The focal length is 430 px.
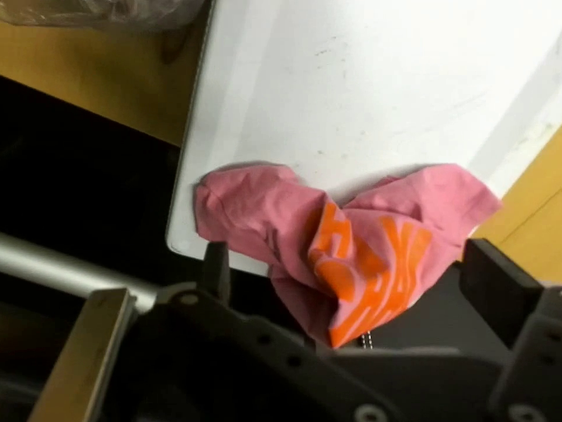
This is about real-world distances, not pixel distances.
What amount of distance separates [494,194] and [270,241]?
0.193 meters

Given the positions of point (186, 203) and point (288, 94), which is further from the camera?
point (186, 203)

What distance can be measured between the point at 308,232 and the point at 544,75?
7.86 inches

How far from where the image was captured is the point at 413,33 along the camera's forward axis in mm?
296

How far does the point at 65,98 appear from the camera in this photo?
498mm

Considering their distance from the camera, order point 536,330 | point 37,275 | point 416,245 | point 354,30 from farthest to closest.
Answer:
point 37,275, point 416,245, point 354,30, point 536,330

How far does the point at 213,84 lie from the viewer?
0.310 metres

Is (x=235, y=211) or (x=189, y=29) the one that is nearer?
(x=235, y=211)

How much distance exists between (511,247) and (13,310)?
823 mm

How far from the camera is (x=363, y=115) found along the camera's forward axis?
0.332 meters

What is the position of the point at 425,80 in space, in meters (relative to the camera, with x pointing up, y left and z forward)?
(0.095, -0.105, 0.315)

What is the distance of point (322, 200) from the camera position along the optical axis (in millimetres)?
329

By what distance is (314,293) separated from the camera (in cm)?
36.1

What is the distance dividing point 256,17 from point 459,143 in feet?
0.605

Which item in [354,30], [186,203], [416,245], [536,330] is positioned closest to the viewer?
[536,330]

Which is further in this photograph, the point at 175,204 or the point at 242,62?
the point at 175,204

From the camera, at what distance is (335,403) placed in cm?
7.2

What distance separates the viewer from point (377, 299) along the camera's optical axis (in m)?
0.308

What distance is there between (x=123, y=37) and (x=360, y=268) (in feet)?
1.140

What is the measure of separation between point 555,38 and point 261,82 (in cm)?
20.0

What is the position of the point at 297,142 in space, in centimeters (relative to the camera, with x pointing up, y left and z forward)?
(5.5, -1.3, 34.6)

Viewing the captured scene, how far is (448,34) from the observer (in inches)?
11.65

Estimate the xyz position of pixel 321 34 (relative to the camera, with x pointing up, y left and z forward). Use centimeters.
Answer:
(12.1, -2.8, 29.5)
